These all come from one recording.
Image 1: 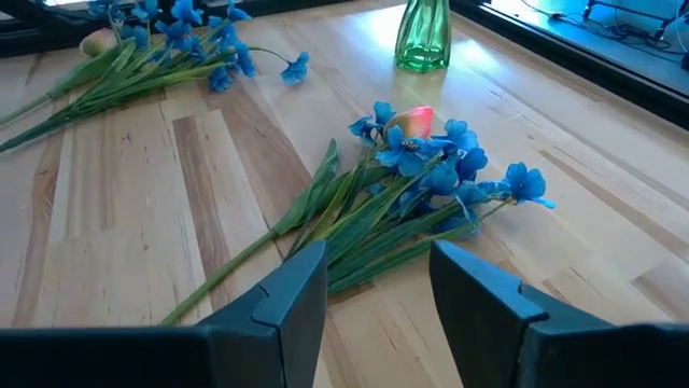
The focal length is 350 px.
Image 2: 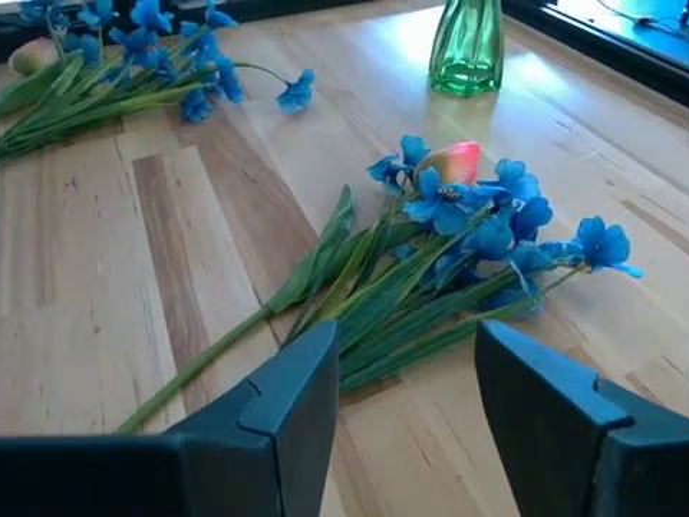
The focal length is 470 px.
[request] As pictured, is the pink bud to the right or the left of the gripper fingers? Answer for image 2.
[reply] left
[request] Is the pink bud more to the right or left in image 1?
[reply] left
